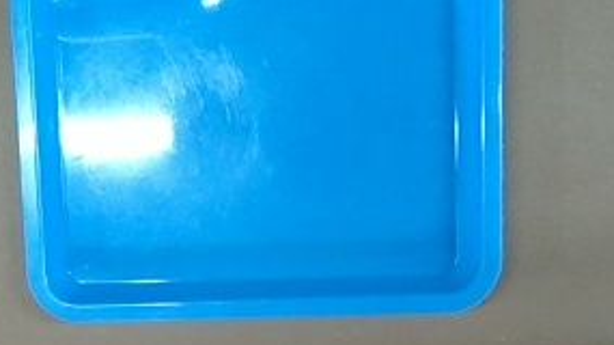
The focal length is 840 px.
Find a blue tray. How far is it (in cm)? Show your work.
Pixel: (259, 111)
Edges: (21, 128), (501, 114)
Size in pixels = sqrt((501 - 21)^2 + (128 - 114)^2) = 480 px
Actual size ≈ 33.2 cm
Depth = focal length * actual size / size in pixels = 840 * 33.2 / 480 = 58.1 cm
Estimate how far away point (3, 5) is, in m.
0.601
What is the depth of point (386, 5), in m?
0.583
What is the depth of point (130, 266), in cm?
61.9
